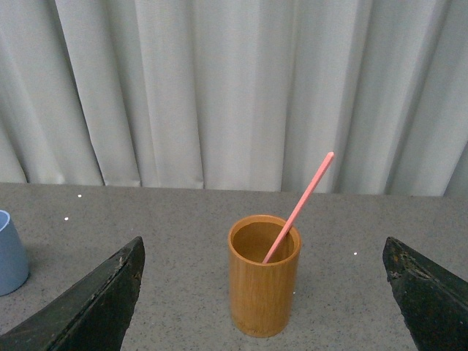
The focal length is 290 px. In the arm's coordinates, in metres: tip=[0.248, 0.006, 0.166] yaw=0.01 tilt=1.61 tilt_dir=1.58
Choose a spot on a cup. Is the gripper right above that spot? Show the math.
Cup: at (12, 252)
Where the gripper would land: below the picture
Offset right in the picture ≈ -0.321 m
Offset up in the picture ≈ 0.223 m
Picture right, in the arm's axes = (cos(yaw), sin(yaw)) = (cos(0.01), sin(0.01)) = (1.000, 0.010)
Picture up, in the arm's axes = (-sin(yaw), cos(yaw)) = (-0.010, 1.000)
Move = offset right * picture right + offset up * picture up = -0.321 * (1.000, 0.010) + 0.223 * (-0.010, 1.000) = (-0.323, 0.220) m
New position = tip + move = (0.248, 0.006) + (-0.323, 0.220) = (-0.075, 0.226) m
Distance to move = sqrt((-0.323)^2 + 0.220^2) = 0.391 m
Lined up (within 0.02 m)? 0.391 >= 0.02, so no
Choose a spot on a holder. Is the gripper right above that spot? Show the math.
Holder: at (263, 286)
Where the gripper would land: below the picture
Offset right in the picture ≈ 0.017 m
Offset up in the picture ≈ 0.140 m
Picture right, in the arm's axes = (cos(yaw), sin(yaw)) = (cos(0.01), sin(0.01)) = (1.000, 0.010)
Picture up, in the arm's axes = (-sin(yaw), cos(yaw)) = (-0.010, 1.000)
Move = offset right * picture right + offset up * picture up = 0.017 * (1.000, 0.010) + 0.140 * (-0.010, 1.000) = (0.016, 0.140) m
New position = tip + move = (0.248, 0.006) + (0.016, 0.140) = (0.264, 0.146) m
Distance to move = sqrt(0.016^2 + 0.140^2) = 0.141 m
Lined up (within 0.02 m)? 0.141 >= 0.02, so no
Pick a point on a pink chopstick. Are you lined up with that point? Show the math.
Pink chopstick: at (304, 201)
Where the gripper would land: below the picture
Offset right in the picture ≈ 0.066 m
Offset up in the picture ≈ 0.196 m
Picture right, in the arm's axes = (cos(yaw), sin(yaw)) = (cos(0.01), sin(0.01)) = (1.000, 0.010)
Picture up, in the arm's axes = (-sin(yaw), cos(yaw)) = (-0.010, 1.000)
Move = offset right * picture right + offset up * picture up = 0.066 * (1.000, 0.010) + 0.196 * (-0.010, 1.000) = (0.064, 0.197) m
New position = tip + move = (0.248, 0.006) + (0.064, 0.197) = (0.312, 0.203) m
Distance to move = sqrt(0.064^2 + 0.197^2) = 0.207 m
Lined up (within 0.02 m)? 0.207 >= 0.02, so no
